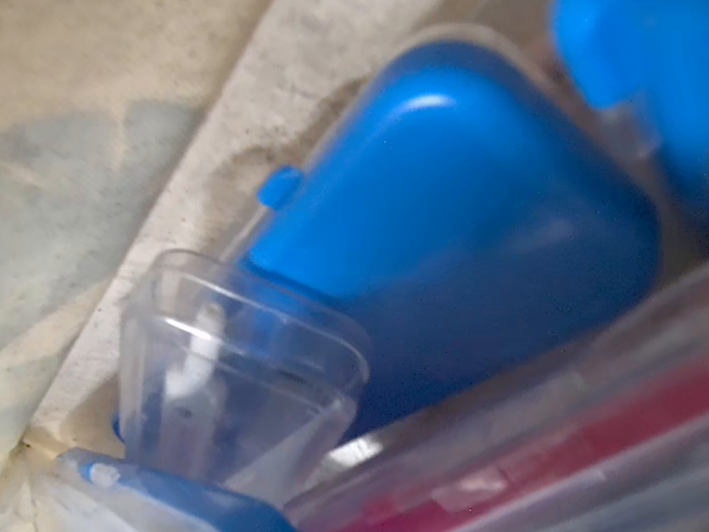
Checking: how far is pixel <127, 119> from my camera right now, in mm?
Roughly 97mm.
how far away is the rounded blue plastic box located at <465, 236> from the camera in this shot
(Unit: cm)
I'd estimate 8.6cm.
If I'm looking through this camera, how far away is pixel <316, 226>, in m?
That's 0.090m.
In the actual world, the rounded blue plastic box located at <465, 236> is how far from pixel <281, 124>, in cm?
Somewhere around 4.5cm.
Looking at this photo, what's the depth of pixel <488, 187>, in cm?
I'd estimate 8.1cm.
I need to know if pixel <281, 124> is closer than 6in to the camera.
yes
